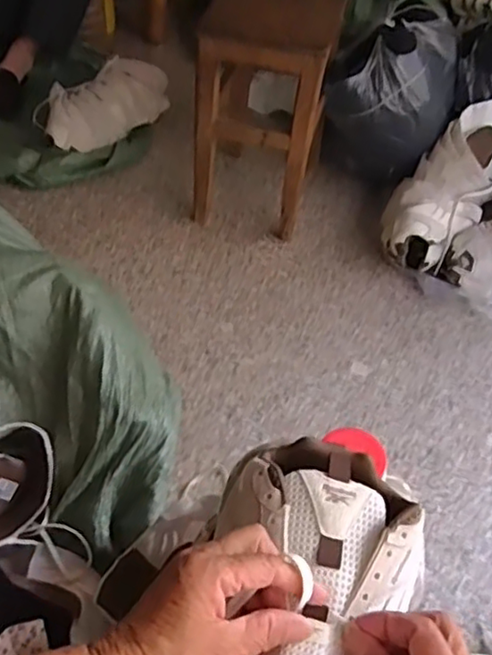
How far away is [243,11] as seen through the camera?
1124 millimetres

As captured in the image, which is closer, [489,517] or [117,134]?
[489,517]

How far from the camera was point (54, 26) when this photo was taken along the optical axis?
5.021ft

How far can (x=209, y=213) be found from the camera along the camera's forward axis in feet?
4.40

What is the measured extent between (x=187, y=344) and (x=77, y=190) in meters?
0.47

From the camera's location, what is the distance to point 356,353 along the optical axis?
112.6cm

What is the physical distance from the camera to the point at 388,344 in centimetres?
114.8

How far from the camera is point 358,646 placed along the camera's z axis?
363 millimetres

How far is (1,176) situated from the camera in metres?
1.30

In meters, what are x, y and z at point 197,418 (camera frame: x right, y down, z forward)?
(-0.078, 0.146, 1.003)

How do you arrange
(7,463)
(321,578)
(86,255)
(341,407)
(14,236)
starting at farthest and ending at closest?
(86,255)
(341,407)
(14,236)
(7,463)
(321,578)

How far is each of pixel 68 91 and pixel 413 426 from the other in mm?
1031

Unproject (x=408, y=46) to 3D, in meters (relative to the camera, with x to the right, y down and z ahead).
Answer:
(0.314, -0.542, 1.215)

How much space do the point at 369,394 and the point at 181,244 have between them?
1.609ft

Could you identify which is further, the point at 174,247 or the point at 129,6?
the point at 129,6

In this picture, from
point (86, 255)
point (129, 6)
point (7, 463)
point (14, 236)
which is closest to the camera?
point (7, 463)

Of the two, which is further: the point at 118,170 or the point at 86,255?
the point at 118,170

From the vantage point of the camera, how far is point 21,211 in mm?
1271

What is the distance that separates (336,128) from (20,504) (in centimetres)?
98.4

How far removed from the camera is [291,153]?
1151mm

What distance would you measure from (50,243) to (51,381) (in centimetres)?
46.1

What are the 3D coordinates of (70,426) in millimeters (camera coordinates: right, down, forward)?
(-235, 134, 834)
